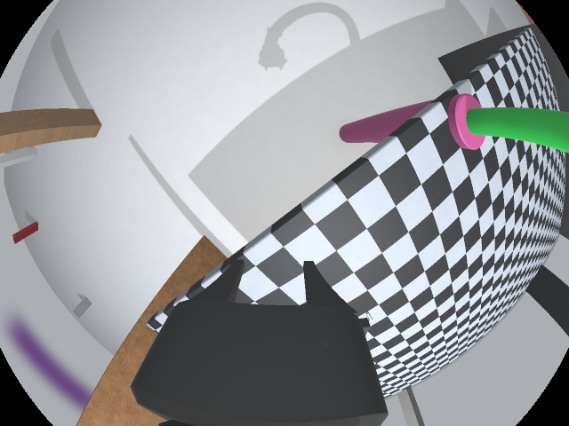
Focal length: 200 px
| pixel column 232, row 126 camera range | 83.1 centimeters |
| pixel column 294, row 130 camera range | 83.7 centimeters |
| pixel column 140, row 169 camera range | 89.5 centimeters |
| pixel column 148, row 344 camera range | 39.5 centimeters |
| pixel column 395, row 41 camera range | 63.5 centimeters |
